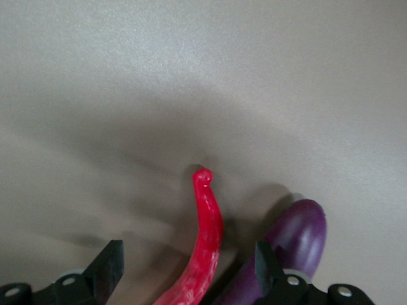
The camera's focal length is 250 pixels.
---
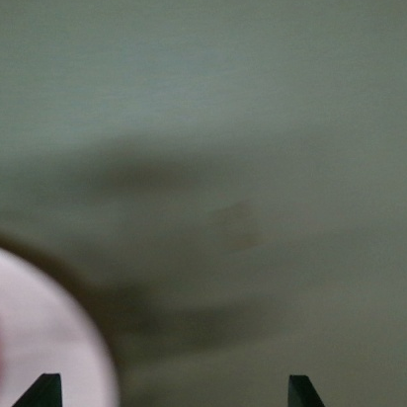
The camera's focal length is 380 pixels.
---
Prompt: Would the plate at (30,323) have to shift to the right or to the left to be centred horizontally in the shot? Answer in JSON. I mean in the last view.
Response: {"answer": "right"}

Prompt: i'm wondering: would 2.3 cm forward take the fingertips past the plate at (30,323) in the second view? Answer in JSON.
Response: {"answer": false}

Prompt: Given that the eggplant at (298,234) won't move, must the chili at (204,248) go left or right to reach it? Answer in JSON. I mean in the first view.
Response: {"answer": "right"}

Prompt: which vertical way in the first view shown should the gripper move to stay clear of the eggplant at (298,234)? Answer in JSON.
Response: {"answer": "down"}

